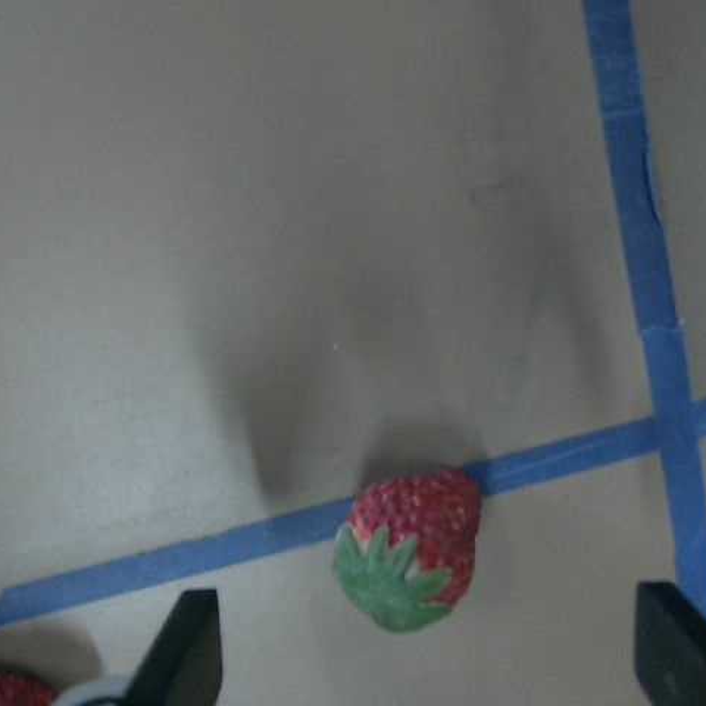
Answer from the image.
1. Which vertical adjustment, up or down in the camera picture, aims the jaws straight at the strawberry @ (403,559)?
up
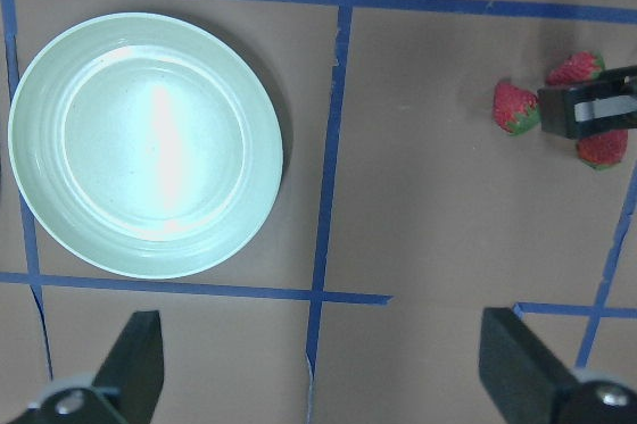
2. Which vertical adjustment, up or down in the camera picture, aims the jaws straight at the plate @ (145,143)?
up
